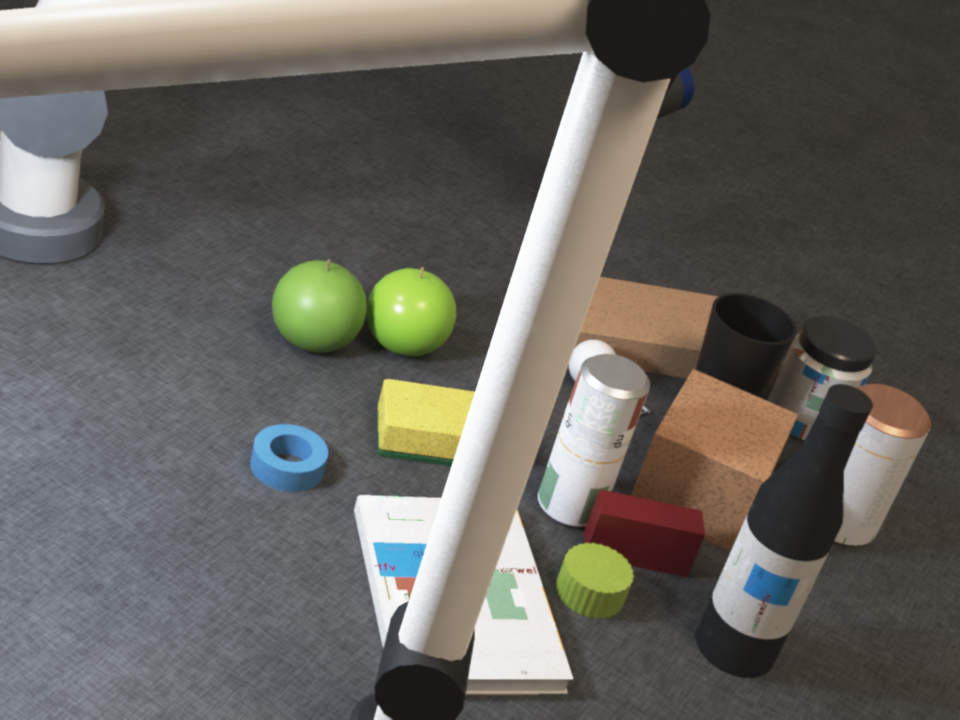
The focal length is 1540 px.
sensor-to-cap at 594,580 distance (metres): 1.10
closer one (the bottle at 783,543, the point at 807,134): bottle at 783,543
the point at 568,594 ↔ the cap at 594,580 distance (metres): 0.02
camera-to-can at 880,461 distance (metres): 1.19
nearest to cam (the point at 483,517|the point at 874,105): point at 483,517
the can at 880,461 distance from the bottle at 783,543 (metres): 0.20
the point at 469,118 depth (metres): 1.72
